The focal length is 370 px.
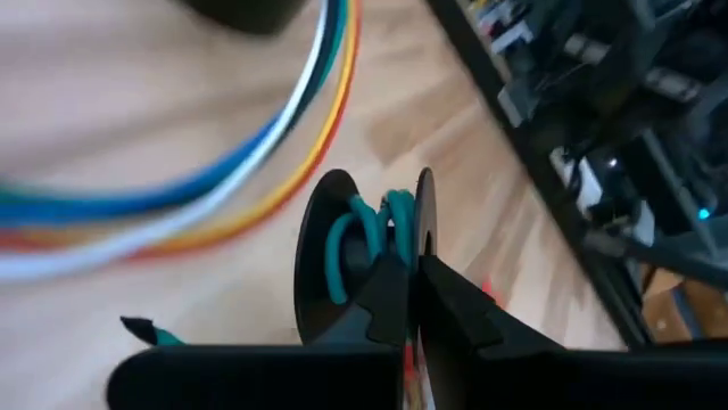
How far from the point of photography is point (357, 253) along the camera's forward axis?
114mm

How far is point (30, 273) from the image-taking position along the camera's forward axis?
12.1 centimetres

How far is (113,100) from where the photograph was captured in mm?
160

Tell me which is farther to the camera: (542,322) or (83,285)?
(542,322)

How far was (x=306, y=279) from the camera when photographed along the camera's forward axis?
4.44 inches

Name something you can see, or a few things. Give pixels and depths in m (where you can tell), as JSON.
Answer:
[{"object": "small black spool", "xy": [345, 253], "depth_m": 0.116}, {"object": "cords", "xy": [246, 166]}]

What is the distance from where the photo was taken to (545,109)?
0.487 m

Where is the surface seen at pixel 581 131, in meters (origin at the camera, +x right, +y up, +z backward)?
(0.269, 0.097, -0.459)

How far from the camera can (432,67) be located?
1.353 ft

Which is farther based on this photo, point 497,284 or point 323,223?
point 497,284

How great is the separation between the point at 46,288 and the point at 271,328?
0.086 metres

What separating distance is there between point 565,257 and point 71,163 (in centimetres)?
52.9

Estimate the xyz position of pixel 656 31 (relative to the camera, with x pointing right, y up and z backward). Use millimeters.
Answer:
(223, 137, -281)

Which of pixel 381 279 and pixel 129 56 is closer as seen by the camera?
pixel 381 279

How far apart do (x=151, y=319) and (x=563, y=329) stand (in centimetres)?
41.1

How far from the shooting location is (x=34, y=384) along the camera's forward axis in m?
0.113

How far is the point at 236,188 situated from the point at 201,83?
0.228 feet

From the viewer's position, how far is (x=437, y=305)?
0.074 m
